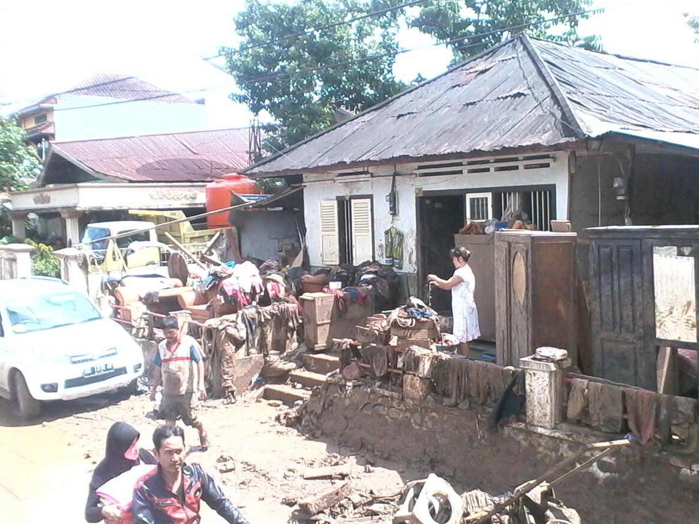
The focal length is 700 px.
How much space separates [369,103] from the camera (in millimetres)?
21480

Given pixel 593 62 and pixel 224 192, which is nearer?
pixel 593 62

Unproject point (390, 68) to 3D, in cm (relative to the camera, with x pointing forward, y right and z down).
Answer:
(2140, 127, -591)

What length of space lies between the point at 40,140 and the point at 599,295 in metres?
32.4

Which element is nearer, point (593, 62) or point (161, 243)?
point (593, 62)

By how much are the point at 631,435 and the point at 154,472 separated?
424 centimetres

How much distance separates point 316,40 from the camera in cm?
2038

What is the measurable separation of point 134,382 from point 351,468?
484cm

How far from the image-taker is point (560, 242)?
24.2 ft

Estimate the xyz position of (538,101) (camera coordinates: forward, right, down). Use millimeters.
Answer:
(10656, 2886, -2445)

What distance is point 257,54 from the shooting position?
2026cm

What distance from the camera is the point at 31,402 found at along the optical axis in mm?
10393

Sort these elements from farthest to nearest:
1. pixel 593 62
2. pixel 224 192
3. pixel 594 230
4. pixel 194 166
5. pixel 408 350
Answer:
pixel 194 166 → pixel 224 192 → pixel 593 62 → pixel 408 350 → pixel 594 230

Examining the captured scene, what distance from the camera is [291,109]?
67.1 feet

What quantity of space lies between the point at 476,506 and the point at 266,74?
16862mm

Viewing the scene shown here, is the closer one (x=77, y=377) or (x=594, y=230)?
(x=594, y=230)

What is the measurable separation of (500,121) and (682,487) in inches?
246

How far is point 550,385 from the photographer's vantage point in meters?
6.75

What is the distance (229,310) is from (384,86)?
1161cm

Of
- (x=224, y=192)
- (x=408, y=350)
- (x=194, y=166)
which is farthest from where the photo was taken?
(x=194, y=166)

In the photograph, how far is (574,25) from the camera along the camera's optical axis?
20413mm

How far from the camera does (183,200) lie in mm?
23966

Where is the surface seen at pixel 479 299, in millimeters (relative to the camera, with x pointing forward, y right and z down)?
(9759, 1814, 526)
